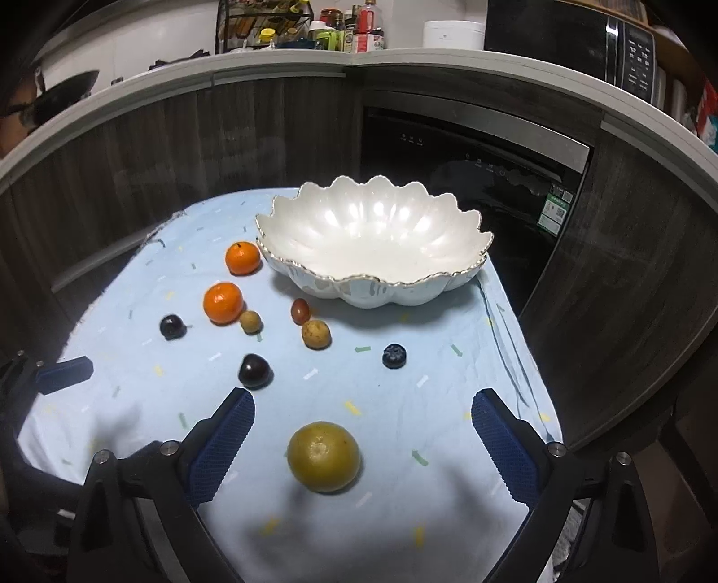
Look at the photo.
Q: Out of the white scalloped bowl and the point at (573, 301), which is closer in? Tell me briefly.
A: Closer: the white scalloped bowl
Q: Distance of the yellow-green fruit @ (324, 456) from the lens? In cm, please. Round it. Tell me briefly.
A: Estimated at 14 cm.
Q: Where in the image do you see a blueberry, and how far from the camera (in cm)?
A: (394, 355), 24 cm
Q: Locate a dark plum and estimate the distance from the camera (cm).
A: (255, 370), 21 cm
